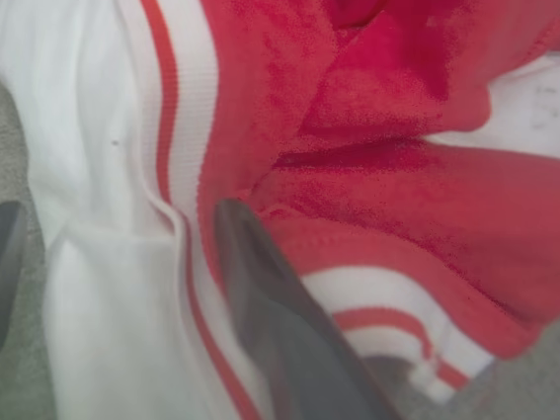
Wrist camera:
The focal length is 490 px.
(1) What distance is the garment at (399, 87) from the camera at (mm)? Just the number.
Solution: 119
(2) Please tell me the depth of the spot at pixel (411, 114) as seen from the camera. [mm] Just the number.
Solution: 120
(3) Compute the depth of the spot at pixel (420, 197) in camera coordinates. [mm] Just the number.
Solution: 116
